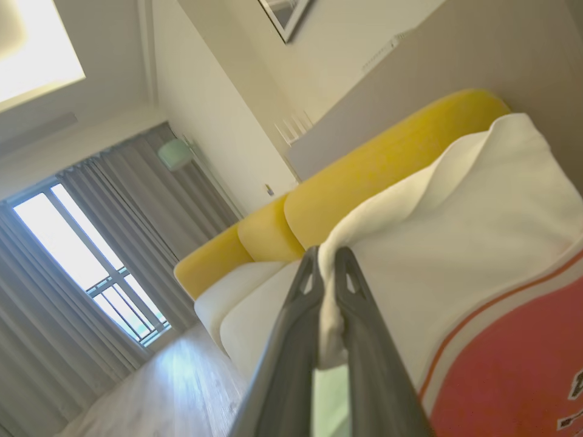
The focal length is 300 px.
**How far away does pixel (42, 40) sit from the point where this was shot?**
2.10 m.

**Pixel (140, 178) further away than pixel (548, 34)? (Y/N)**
Y.

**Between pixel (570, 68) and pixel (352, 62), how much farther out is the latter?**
0.81 m.

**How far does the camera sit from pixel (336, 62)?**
1.47 m.

